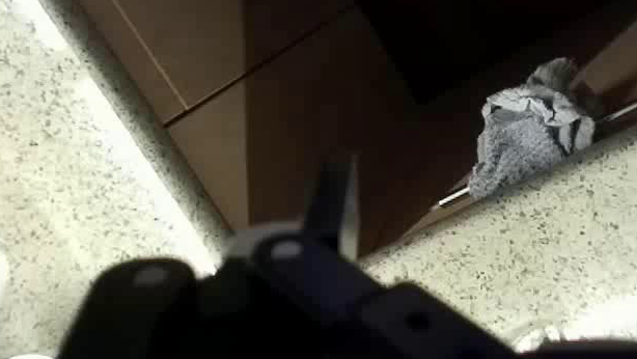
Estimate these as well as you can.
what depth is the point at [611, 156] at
0.552 meters

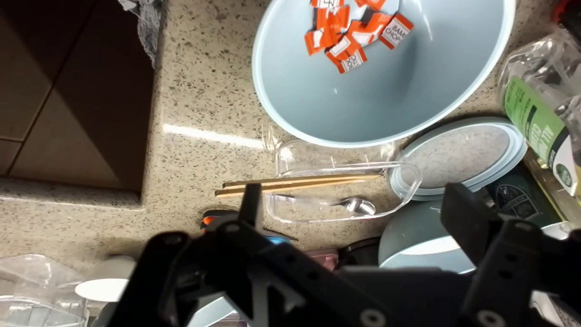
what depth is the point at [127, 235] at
0.577 meters

